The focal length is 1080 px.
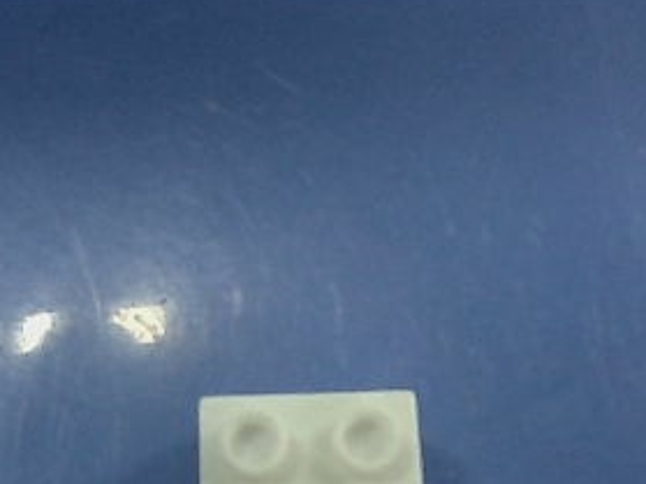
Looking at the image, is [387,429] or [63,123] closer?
[387,429]

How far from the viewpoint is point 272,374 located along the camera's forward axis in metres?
0.18

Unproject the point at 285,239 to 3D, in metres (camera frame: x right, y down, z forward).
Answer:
(-0.007, 0.000, 0.191)

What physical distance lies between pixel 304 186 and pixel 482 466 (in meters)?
0.06

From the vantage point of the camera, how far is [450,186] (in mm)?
198

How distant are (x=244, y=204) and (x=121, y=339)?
33mm

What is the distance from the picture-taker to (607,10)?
8.48 inches

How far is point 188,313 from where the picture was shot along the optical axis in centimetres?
18.4

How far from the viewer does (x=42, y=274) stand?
0.19 m

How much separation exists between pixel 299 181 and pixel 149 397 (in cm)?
4.8

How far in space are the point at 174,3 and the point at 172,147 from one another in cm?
3.1

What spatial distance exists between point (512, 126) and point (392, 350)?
0.05 m

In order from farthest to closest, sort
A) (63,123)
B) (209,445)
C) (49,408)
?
(63,123) > (49,408) > (209,445)

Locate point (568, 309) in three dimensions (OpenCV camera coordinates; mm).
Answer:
(42, 12, 189)

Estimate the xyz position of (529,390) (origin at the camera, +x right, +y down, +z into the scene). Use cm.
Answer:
(3.5, 2.5, 18.2)

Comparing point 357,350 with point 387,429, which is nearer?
point 387,429

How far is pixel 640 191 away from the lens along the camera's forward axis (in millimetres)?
200

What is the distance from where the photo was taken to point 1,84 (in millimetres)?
201

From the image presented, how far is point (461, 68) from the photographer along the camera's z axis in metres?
0.21

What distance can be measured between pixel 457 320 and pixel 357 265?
2.0 centimetres

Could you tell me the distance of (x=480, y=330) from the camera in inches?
7.34

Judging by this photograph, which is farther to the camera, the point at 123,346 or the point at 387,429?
the point at 123,346

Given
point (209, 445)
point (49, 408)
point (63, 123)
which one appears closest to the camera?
point (209, 445)
